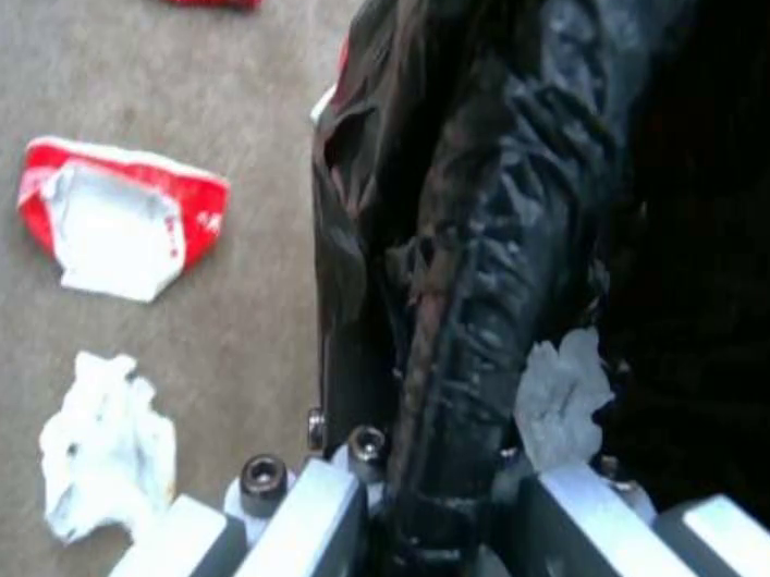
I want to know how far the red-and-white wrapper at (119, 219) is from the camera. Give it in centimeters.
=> 41.1
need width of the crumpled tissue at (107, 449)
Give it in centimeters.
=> 9.0
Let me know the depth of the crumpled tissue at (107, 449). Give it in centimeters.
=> 37.0
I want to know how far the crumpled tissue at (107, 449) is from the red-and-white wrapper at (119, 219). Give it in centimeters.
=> 13.2
